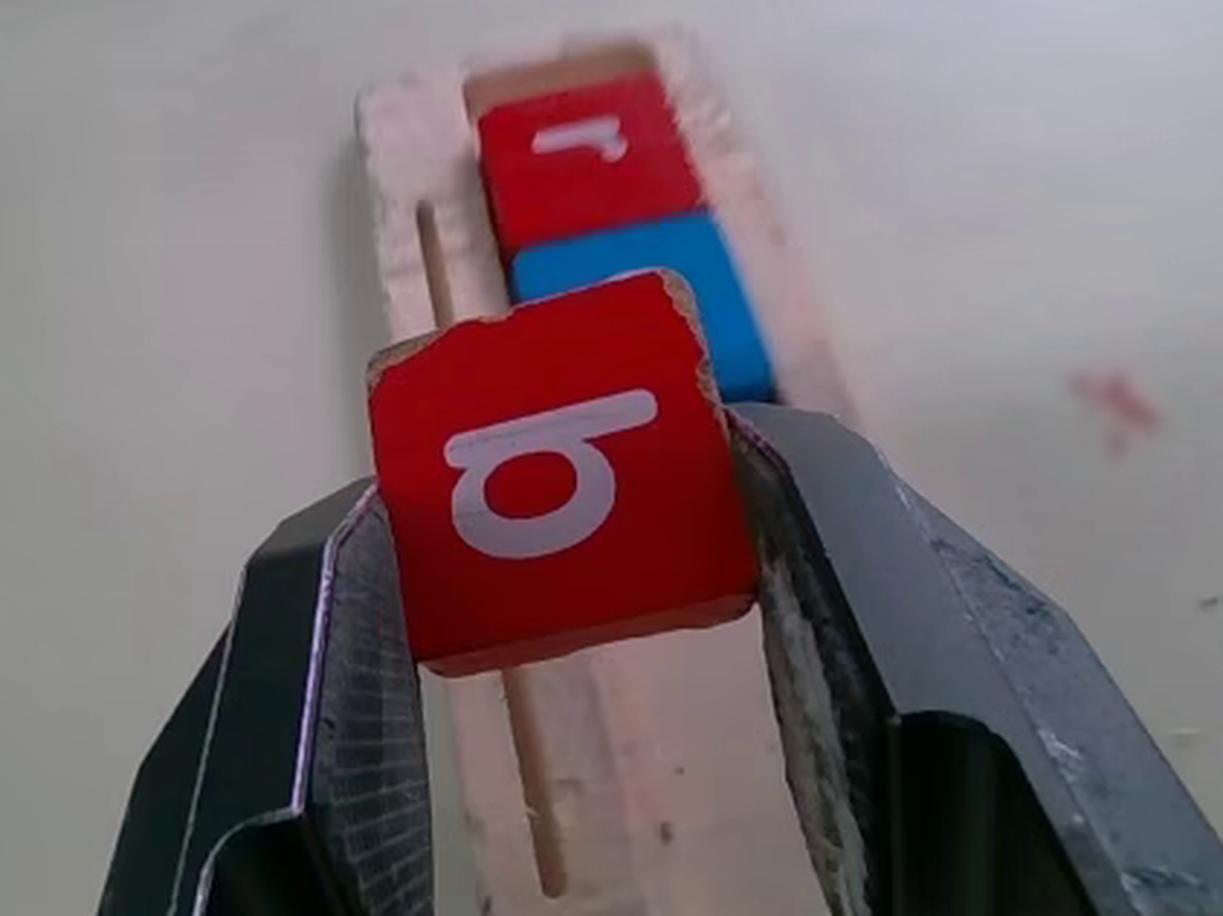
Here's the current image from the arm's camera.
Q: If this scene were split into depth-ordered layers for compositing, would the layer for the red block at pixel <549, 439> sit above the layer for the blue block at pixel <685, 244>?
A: yes
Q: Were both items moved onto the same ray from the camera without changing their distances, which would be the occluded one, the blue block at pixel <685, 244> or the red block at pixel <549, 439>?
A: the blue block
